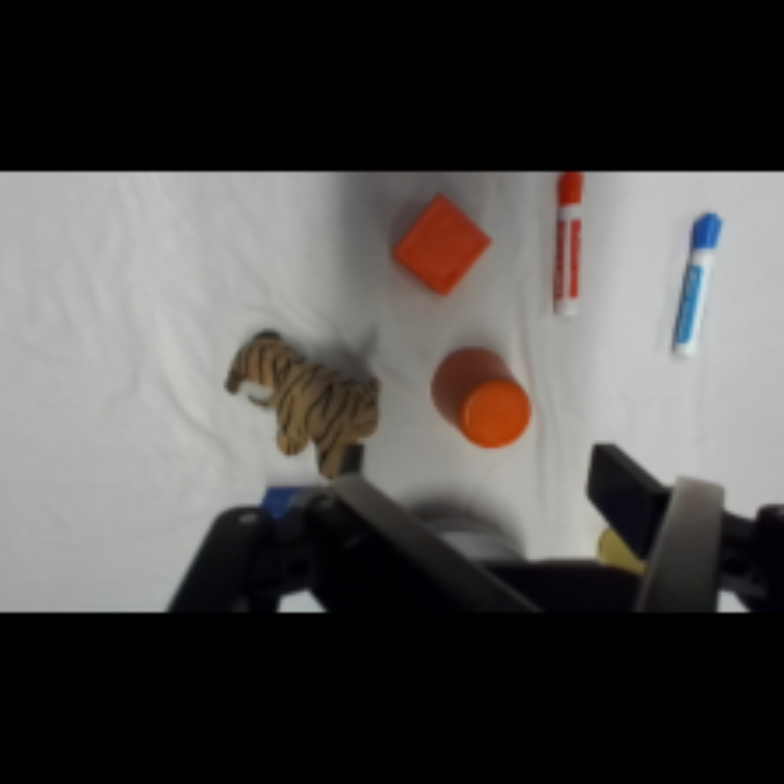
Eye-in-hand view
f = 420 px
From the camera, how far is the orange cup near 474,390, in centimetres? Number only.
32.8
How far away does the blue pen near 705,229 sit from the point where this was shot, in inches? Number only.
14.7
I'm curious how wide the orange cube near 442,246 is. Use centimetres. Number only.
5.1
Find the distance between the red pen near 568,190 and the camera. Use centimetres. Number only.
35.7
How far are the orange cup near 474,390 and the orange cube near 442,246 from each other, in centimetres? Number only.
11.4
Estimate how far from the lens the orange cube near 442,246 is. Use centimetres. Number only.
32.9
